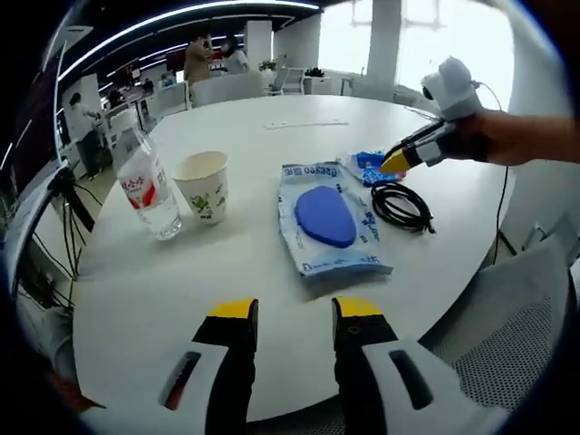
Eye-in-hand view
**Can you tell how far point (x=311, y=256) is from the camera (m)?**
Around 0.205 metres

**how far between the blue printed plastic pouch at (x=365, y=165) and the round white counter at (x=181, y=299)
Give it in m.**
Around 0.374 metres

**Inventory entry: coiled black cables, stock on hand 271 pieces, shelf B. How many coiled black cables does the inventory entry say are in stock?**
The entry lists 271 pieces in stock.

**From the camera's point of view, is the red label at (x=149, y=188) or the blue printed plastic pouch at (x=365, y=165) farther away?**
The blue printed plastic pouch

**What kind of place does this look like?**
An open-plan office

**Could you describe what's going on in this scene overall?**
A gripper with yellow-tipped fingers points toward a white table holding a clear bottle, a paper cup, some packets and a coiled black cable. On the right, someone's arm reaches in with another yellow-tipped gripper near a small blue packet. Behind the table is a bright room with large windows, chairs and a few people.

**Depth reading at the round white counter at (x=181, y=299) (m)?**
Around 0.166 metres

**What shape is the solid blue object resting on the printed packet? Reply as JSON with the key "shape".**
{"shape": "rounded oval"}

